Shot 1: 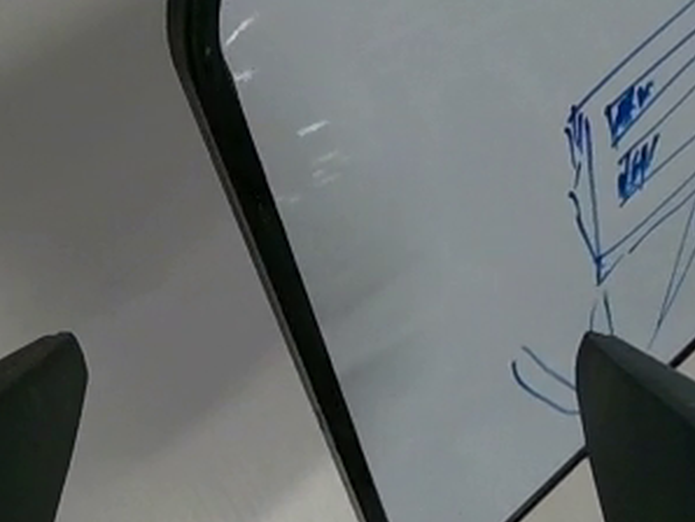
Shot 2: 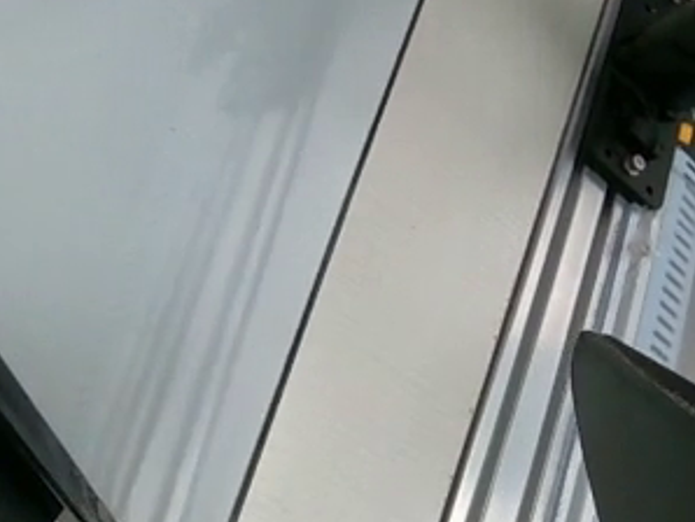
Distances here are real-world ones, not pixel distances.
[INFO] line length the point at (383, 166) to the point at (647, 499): 14.6 inches
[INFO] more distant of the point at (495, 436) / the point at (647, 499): The point at (495, 436)
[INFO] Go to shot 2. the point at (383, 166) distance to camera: 18.8 inches
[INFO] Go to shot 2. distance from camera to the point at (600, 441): 5.4 inches
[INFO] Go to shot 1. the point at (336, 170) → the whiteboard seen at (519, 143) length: 1.9 inches
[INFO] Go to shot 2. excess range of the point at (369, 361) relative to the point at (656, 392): 12.8 inches
